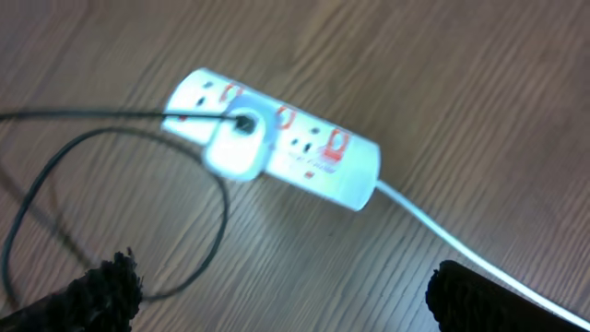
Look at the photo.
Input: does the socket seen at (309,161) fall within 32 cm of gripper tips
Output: yes
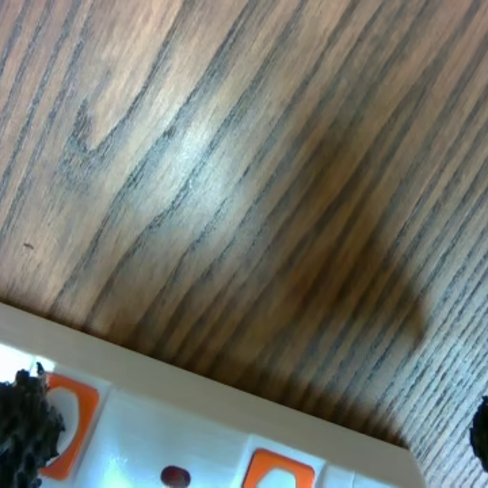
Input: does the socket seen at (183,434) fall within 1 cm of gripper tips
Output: no
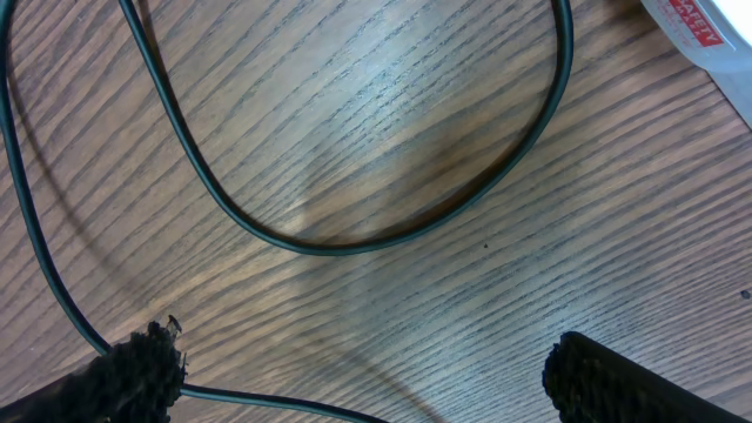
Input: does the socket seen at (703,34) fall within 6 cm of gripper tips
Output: no
